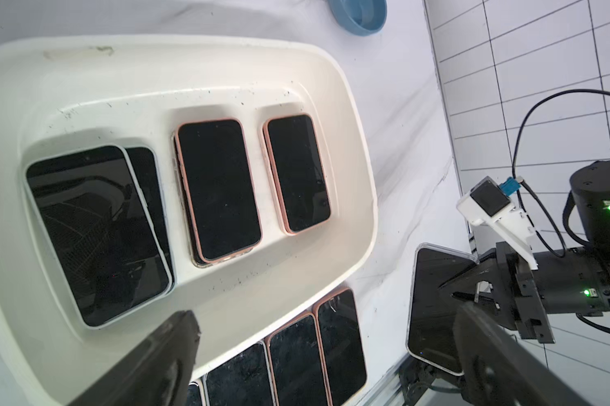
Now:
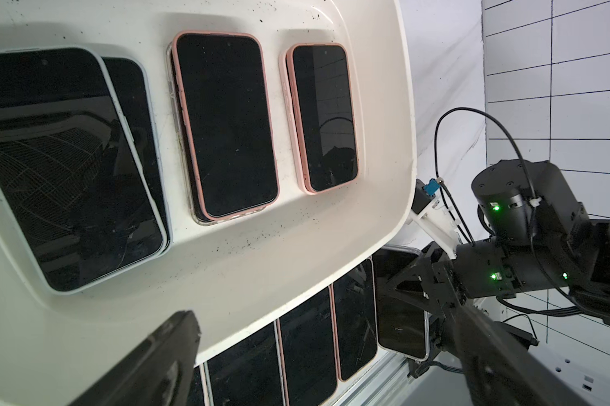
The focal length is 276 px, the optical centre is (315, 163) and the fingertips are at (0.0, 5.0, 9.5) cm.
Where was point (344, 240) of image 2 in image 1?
[321, 272]
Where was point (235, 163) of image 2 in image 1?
[224, 215]
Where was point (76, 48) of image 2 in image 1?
[108, 146]
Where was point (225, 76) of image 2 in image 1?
[215, 150]
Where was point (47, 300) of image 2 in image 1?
[81, 334]
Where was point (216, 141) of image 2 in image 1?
[209, 199]
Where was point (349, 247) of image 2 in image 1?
[324, 277]
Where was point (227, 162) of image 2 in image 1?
[218, 215]
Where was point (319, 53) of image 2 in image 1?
[289, 122]
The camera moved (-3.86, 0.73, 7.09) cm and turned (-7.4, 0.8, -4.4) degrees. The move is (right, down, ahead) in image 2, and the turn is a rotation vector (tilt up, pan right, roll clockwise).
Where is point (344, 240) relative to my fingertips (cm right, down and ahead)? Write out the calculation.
Same point in image 1: (321, 272)
Lens distortion: small
Without the rotation = (321, 272) rotated by (7.4, -0.8, 4.4) degrees = (310, 233)
Parallax in x = 310 − 344 = -34 px
Pixels from centre = 310 − 315 = -5 px
Depth = (focal length × move right − pixels from centre × move ahead) ÷ parallax = (276 × (-3.86) − (-5) × 7.09) ÷ (-34) = (-1065.36 − (-35.45)) ÷ (-34) = -1029.91 ÷ (-34) = 30.3 cm
Right of the camera ≈ 3.2 cm
Down from the camera ≈ 8.0 cm
From the fingertips = (right, down, depth) − fingertips = (3.2, 8.0, 30.3) − (0.0, 5.0, 9.5) = (3.2, 3.0, 20.8) cm
Between the fingers? no
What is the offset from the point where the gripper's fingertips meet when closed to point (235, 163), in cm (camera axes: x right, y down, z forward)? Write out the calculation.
Same point in image 1: (224, 215)
Lens distortion: small
Without the rotation = (224, 215) rotated by (7.4, -0.8, 4.4) degrees = (219, 172)
Parallax in x = 219 − 235 = -16 px
Pixels from centre = 219 − 315 = -96 px
Depth = (focal length × move right − pixels from centre × move ahead) ÷ parallax = (276 × (-3.86) − (-96) × 7.09) ÷ (-16) = (-1065.36 − (-680.64)) ÷ (-16) = -384.72 ÷ (-16) = 24.0 cm
Right of the camera = (x − centre x) × depth ÷ focal length = (235 − 315) × 24.0 ÷ 276 = -7.0 cm
Down from the camera = (y − centre y) × depth ÷ focal length = (163 − 163) × 24.0 ÷ 276 = 0.0 cm
From the fingertips = (right, down, depth) − fingertips = (-7.0, 0.0, 24.0) − (0.0, 5.0, 9.5) = (-7.0, -5.0, 14.5) cm
Between the fingers? no
